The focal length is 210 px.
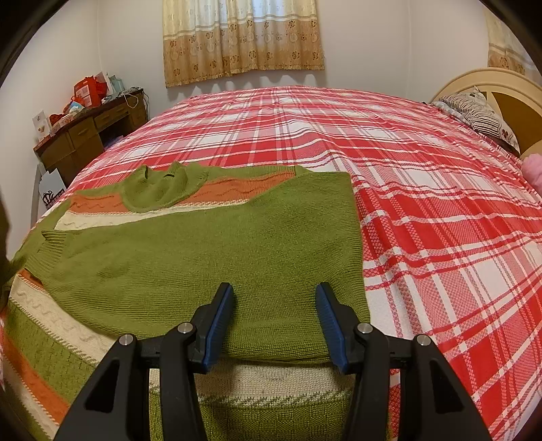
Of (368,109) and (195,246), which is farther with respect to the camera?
(368,109)

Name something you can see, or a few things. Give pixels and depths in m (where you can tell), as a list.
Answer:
- collar (159, 187): 0.214 m
- green sweater (203, 251): 0.143 m
- headboard (515, 101)
- wooden desk (88, 132)
- red plaid bedspread (423, 203): 0.179 m
- striped pillow (480, 115)

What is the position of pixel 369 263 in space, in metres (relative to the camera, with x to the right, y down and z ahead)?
(0.070, 0.022, 0.138)

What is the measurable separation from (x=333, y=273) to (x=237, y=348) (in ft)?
0.23

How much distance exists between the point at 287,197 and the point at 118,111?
200.1 centimetres

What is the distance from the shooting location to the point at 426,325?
0.295 feet

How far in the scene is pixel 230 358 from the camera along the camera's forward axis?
0.313ft

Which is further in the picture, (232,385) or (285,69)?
(285,69)

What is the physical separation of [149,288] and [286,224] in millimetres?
107

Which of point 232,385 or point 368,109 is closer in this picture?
point 232,385

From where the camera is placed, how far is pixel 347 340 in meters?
0.07

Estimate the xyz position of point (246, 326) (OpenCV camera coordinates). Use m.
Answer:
(-0.013, 0.049, 0.102)

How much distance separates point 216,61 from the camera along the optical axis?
1.33m

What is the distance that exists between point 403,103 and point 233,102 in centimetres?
81.4

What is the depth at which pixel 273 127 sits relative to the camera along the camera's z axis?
34.9 centimetres

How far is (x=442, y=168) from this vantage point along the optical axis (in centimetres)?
23.5

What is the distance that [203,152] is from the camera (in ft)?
0.96

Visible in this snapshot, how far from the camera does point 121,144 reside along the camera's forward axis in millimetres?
434
